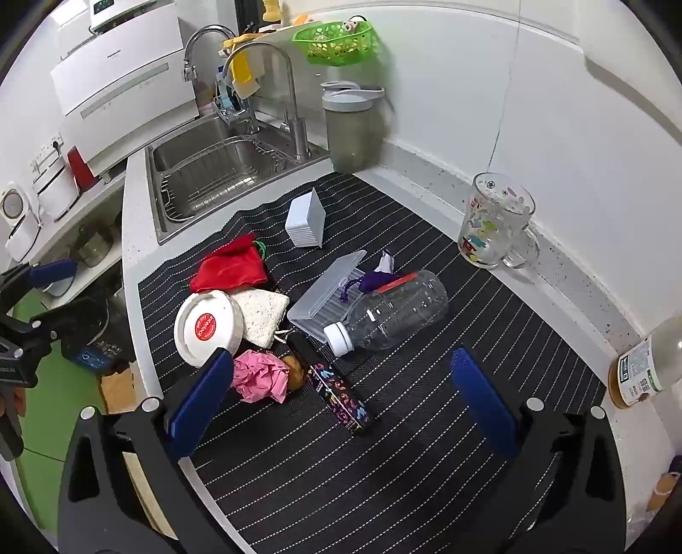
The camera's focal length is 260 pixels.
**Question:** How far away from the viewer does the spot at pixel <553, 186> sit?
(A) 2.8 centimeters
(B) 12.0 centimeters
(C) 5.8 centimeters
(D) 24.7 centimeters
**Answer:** (D)

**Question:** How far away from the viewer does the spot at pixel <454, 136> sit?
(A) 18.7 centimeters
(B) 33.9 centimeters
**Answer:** (B)

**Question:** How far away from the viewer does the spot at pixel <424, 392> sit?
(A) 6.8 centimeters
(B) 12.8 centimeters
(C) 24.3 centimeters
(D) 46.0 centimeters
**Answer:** (C)

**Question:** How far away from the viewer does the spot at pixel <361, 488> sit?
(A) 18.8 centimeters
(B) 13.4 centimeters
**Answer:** (A)

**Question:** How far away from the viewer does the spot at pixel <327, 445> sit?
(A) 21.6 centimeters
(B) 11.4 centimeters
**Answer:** (A)

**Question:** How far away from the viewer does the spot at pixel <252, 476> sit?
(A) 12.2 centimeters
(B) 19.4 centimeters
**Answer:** (B)

